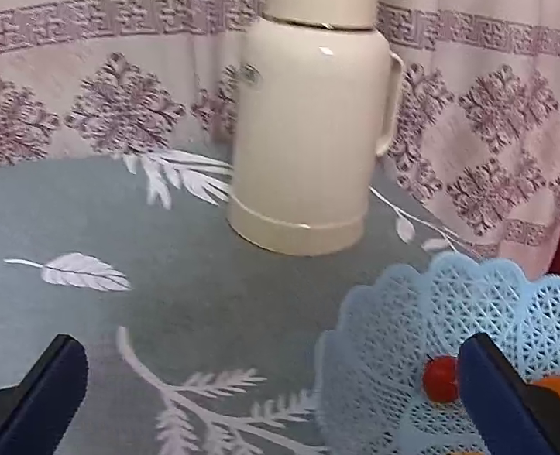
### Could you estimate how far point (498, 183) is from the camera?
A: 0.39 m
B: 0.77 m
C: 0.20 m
B

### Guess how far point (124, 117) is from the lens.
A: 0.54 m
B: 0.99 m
A

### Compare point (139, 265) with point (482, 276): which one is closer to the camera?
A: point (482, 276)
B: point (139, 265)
A

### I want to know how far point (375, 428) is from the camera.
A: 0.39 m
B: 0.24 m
B

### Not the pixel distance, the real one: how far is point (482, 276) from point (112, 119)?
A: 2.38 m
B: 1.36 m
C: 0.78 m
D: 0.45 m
D

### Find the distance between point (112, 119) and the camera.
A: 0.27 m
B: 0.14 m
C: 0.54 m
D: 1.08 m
C

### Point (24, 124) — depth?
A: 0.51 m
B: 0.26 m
A

